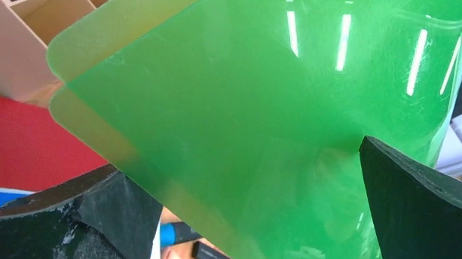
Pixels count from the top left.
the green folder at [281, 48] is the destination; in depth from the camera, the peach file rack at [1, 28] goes closer
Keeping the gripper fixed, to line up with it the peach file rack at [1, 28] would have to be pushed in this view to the right.
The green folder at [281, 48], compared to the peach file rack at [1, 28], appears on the right side in the image.
